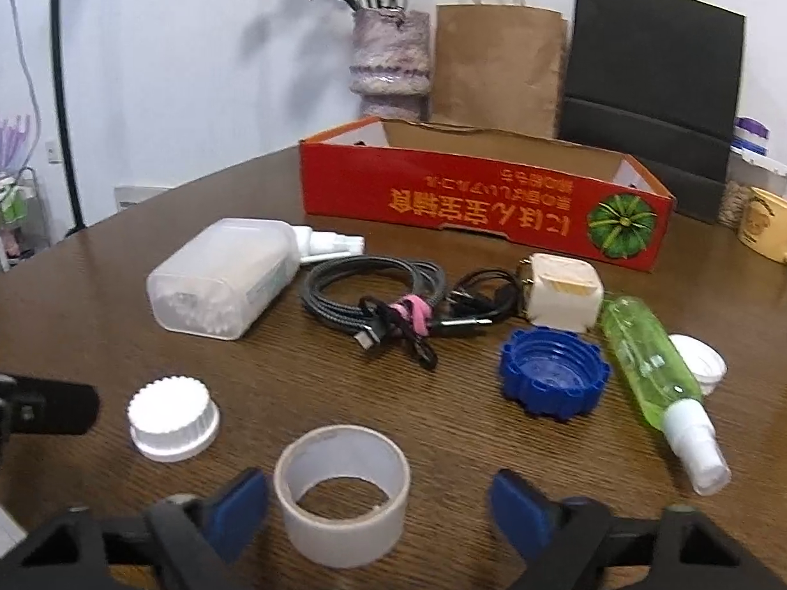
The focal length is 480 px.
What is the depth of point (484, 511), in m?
0.171
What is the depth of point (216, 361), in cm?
24.2
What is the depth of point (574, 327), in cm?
27.3
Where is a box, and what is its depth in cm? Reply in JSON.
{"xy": [554, 196], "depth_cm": 35.1}
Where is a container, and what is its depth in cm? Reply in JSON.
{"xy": [210, 291], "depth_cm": 24.4}
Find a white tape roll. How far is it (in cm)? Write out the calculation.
Pixel: (338, 451)
Edge pixels: (327, 426), (366, 564)
Size in the image = √((366 - 327)² + (564 - 426)²) = 143 px
Real size ≈ 5.0 cm
Depth = focal length × real size / size in the image = 480 × 5.0 / 143 = 16.8 cm
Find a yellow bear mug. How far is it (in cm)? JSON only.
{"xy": [778, 230], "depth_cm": 43.3}
